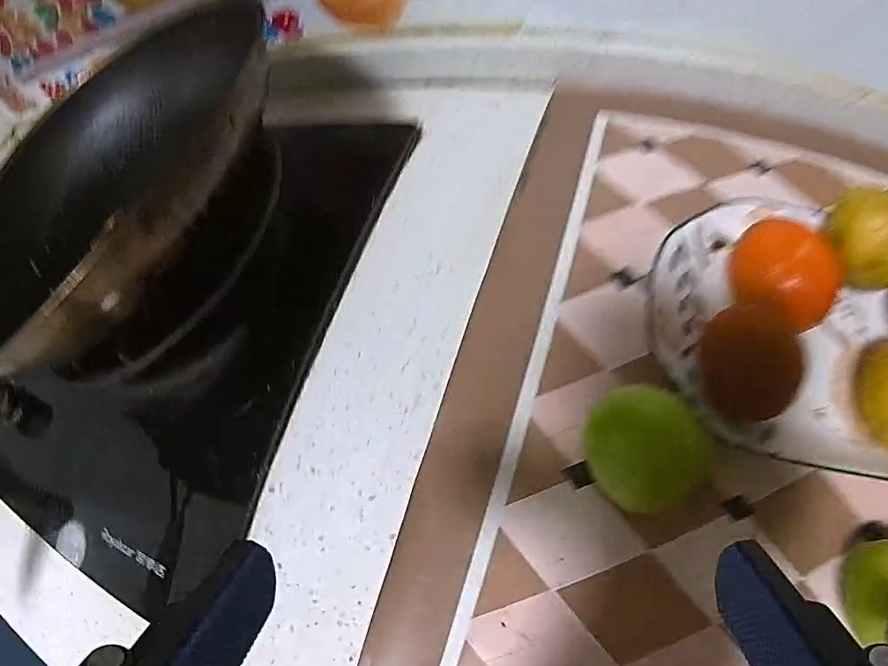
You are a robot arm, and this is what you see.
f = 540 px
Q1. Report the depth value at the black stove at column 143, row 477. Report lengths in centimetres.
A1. 29.7cm.

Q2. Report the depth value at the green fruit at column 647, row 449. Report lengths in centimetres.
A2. 21.8cm.

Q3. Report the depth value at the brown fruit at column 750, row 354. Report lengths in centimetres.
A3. 21.7cm.

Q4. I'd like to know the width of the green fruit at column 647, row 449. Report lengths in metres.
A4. 0.051m.

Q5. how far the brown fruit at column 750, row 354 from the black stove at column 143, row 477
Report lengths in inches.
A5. 14.2in.

